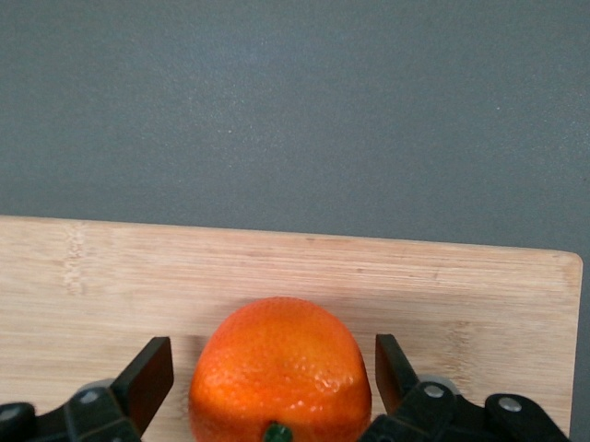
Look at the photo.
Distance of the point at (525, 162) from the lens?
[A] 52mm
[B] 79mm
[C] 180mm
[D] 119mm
C
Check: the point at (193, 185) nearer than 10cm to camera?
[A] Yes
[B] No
B
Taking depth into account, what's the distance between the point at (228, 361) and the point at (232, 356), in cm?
0.2cm
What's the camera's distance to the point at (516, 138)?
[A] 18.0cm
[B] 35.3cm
A
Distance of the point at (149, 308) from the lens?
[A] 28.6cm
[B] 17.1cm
B
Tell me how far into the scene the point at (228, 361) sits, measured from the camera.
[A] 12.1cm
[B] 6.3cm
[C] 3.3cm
A
